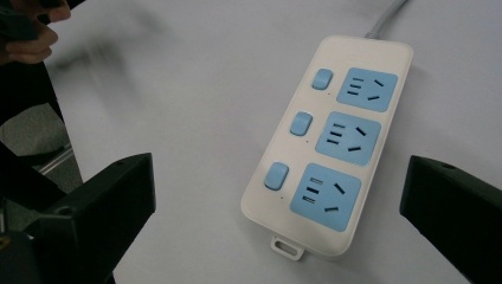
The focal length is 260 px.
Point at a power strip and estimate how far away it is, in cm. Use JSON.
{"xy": [306, 193], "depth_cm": 15.8}
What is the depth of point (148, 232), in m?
0.208
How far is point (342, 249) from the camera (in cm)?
14.0
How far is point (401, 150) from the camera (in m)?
0.183
